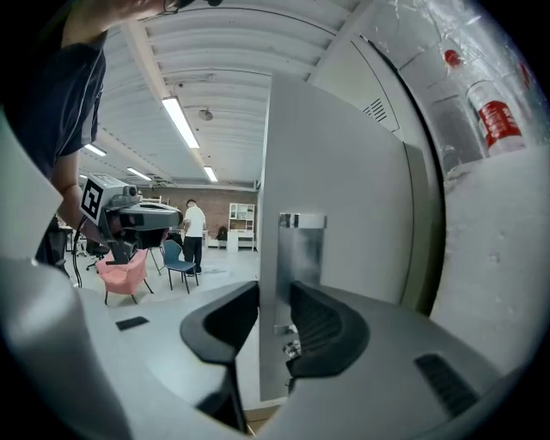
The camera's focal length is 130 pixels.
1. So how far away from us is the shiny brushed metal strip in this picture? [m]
0.11 meters
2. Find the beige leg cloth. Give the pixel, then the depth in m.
I don't see the beige leg cloth anywhere in the frame.
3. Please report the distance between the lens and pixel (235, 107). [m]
1.56 meters
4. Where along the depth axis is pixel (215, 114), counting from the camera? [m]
1.65 meters
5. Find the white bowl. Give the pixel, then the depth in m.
I don't see a white bowl.
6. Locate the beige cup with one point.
I can't answer that: there isn't a beige cup in the photo.
